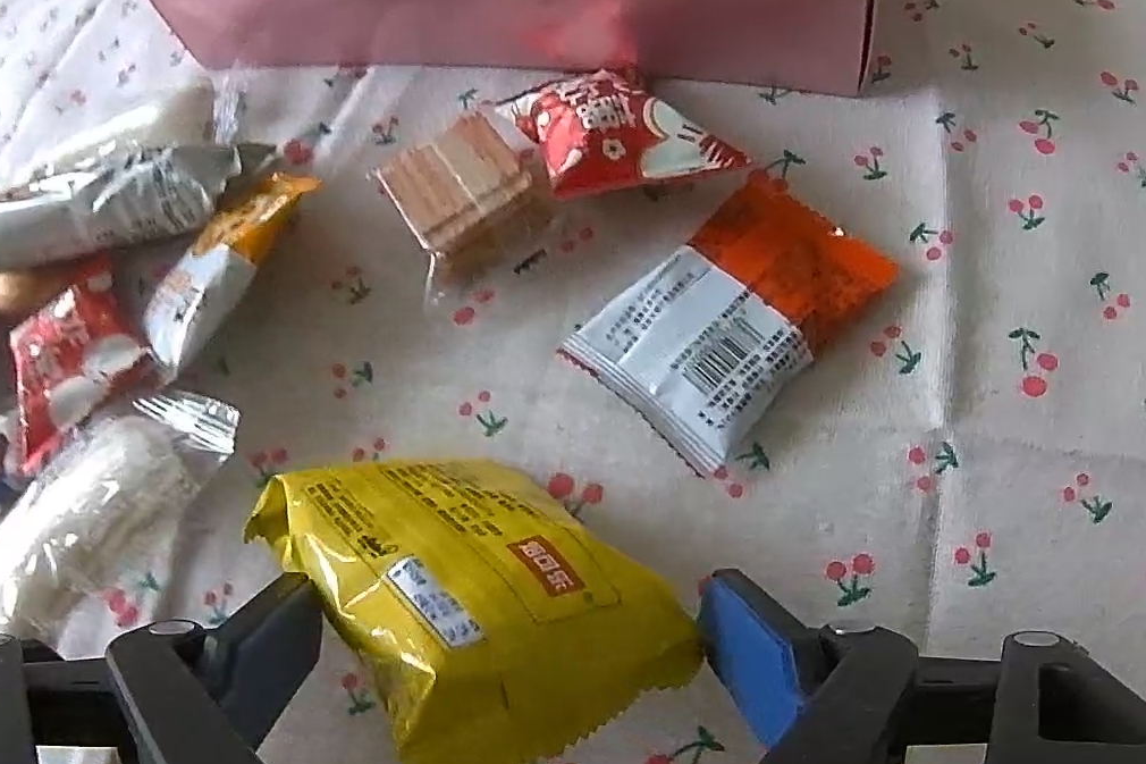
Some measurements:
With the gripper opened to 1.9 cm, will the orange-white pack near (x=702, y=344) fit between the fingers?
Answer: No.
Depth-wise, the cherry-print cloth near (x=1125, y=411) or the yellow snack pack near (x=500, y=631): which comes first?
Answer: The yellow snack pack is nearer.
